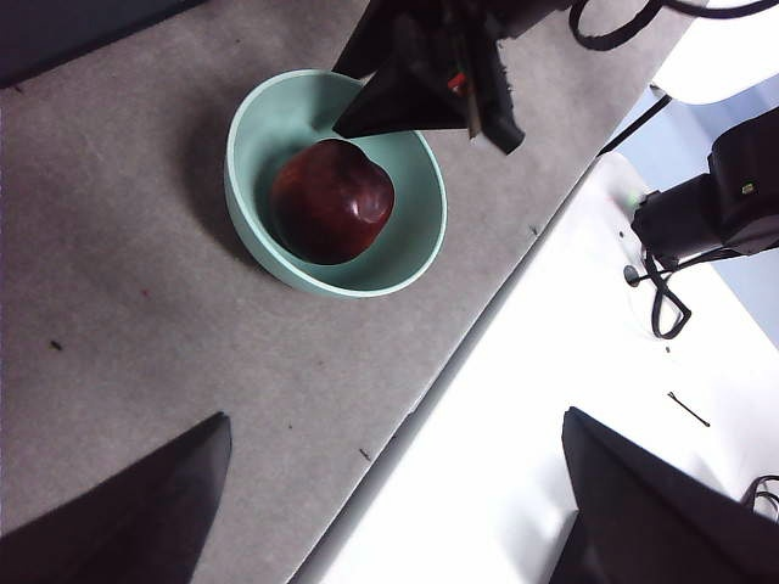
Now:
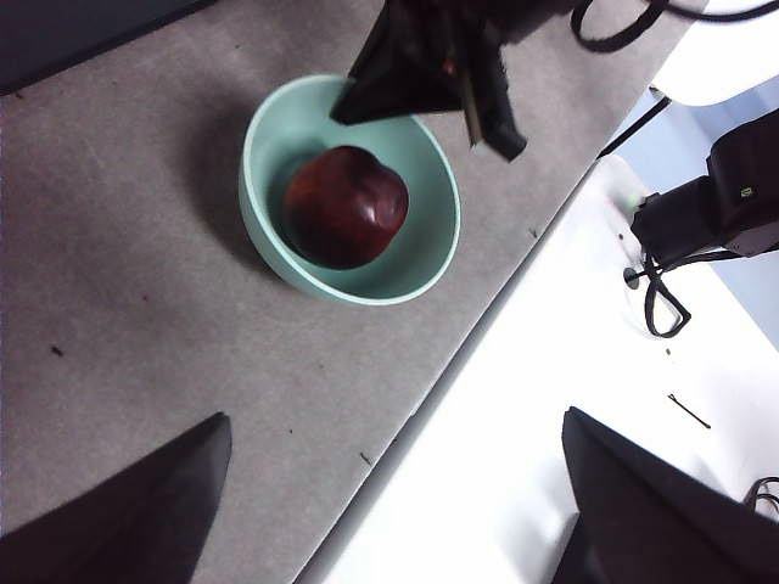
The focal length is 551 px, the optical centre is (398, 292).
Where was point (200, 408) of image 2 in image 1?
[199, 403]
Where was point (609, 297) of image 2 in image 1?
[609, 296]
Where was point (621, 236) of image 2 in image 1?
[621, 234]
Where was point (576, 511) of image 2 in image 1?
[575, 509]
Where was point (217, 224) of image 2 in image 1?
[217, 219]
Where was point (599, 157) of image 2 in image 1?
[599, 155]
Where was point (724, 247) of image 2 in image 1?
[725, 245]
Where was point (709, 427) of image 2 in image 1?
[708, 425]
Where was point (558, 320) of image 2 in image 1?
[558, 317]
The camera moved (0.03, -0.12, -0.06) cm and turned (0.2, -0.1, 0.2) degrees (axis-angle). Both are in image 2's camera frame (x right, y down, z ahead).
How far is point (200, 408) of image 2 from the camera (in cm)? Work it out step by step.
Match in image 1: (199, 403)
Lens distortion: small
With the camera's turn undone = (199, 403) rotated by (-0.2, 0.1, -0.2) degrees = (200, 406)
Shift in y = 406 - 408 = -2 px, too small to triangulate
Depth ≈ 26.6 cm
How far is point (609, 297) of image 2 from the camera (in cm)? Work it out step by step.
Match in image 1: (609, 296)
Lens distortion: small
With the camera's turn undone = (609, 296) rotated by (-0.2, 0.1, -0.2) degrees = (610, 297)
Shift in x = 610 - 609 = 1 px, too small to triangulate
Depth ≈ 44.6 cm
